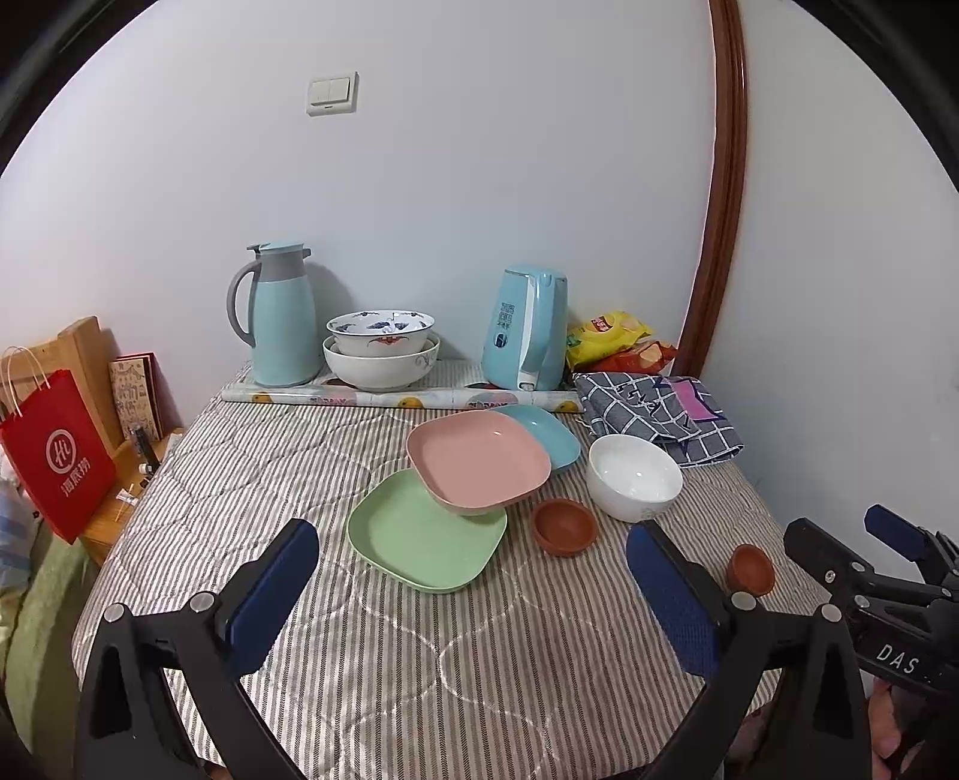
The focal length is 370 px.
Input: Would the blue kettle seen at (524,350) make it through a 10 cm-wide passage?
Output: No
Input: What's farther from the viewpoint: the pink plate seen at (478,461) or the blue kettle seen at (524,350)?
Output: blue kettle
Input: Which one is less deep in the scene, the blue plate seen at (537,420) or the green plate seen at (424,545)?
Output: green plate
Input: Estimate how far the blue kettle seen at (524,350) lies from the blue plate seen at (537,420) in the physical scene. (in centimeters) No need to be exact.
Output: 12
